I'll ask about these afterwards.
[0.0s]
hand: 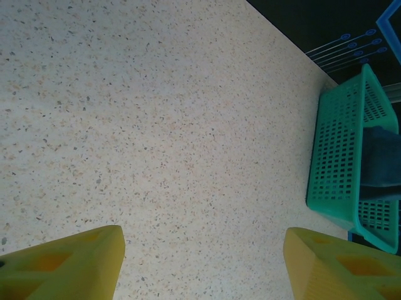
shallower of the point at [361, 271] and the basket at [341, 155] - The point at [361, 271].
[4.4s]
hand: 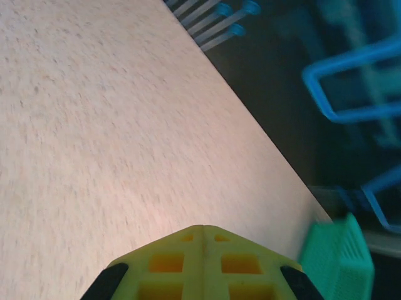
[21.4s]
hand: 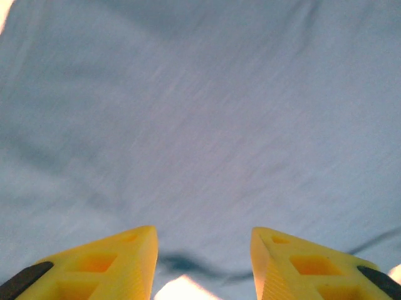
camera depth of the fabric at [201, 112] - 235 millimetres.
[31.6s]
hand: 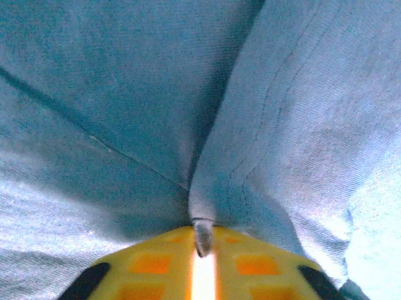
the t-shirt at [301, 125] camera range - 82 millimetres.
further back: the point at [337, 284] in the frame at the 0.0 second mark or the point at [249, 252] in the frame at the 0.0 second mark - The point at [249, 252] in the frame at the 0.0 second mark.
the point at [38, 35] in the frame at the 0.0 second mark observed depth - 220 millimetres.
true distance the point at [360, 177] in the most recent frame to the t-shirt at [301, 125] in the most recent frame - 37 millimetres.
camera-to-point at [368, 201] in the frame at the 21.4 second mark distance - 372 millimetres.
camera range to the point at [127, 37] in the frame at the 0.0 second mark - 278 millimetres.
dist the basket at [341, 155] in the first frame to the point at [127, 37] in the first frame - 420 millimetres.
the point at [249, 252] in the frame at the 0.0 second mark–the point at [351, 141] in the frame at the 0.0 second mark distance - 281 millimetres.
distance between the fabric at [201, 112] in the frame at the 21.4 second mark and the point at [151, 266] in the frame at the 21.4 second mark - 168 millimetres.
